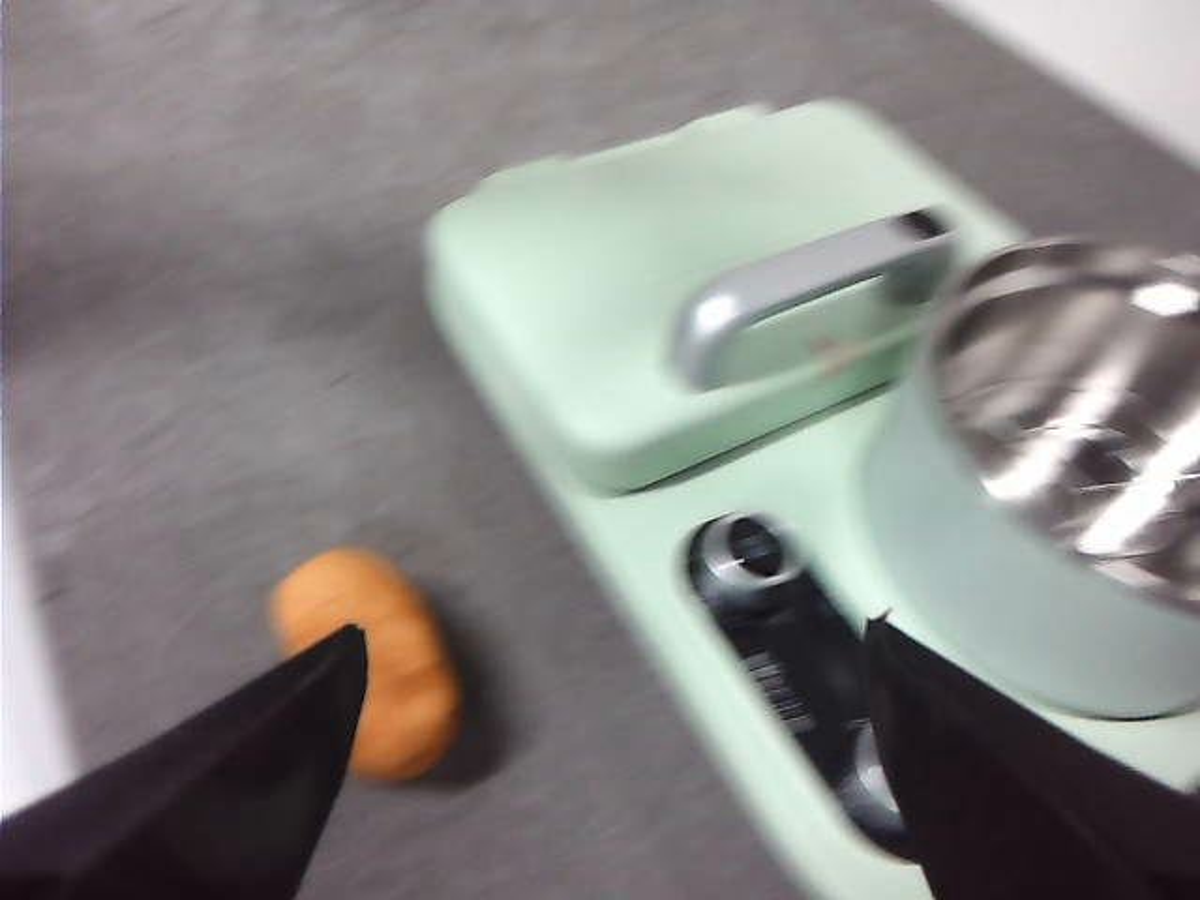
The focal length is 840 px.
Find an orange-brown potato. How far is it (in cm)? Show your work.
Location: (344, 585)
Opposite edges: (316, 558), (432, 764)
Size in the image = √((432 − 316)² + (764 − 558)²) = 236 px
True size ≈ 9.0 cm
Depth = focal length × true size ÷ size in the image = 840 × 9.0 ÷ 236 = 32.0 cm
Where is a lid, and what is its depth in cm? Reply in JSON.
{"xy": [572, 263], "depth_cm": 37.1}
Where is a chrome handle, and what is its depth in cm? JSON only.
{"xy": [906, 248], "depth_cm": 33.5}
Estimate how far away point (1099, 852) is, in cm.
7.1
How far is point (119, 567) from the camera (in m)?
0.36
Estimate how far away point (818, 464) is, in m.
0.35
